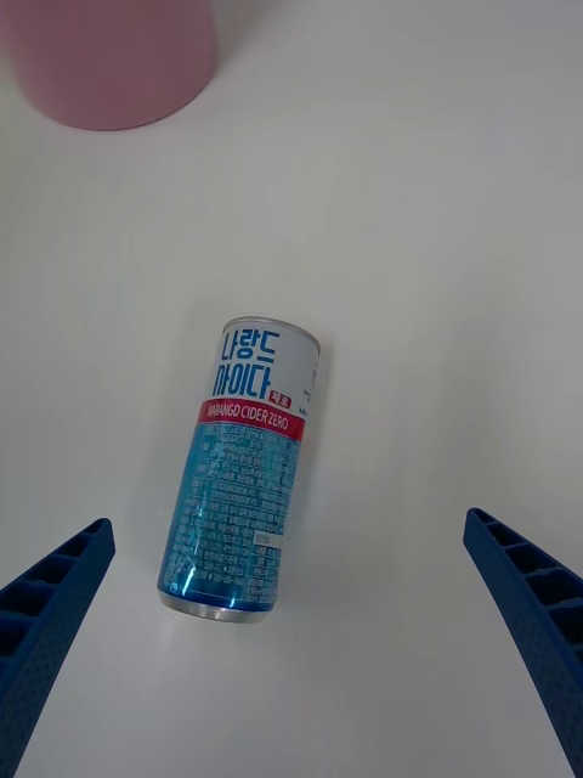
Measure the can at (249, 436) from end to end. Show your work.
Actual span ~ 13.4 cm
Edges: (210, 617), (276, 319)
Apparent span = sqrt((276 - 210)**2 + (617 - 319)**2) = 305 px
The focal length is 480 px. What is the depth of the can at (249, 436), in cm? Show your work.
Depth = focal length * actual span / apparent span = 480 * 13.4 / 305 = 21.1 cm
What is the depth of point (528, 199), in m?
0.310
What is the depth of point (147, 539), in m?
0.249
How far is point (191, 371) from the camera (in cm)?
27.7
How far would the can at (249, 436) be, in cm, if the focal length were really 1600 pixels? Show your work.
Depth = focal length * actual span / apparent span = 1600 * 13.4 / 305 = 70.3 cm
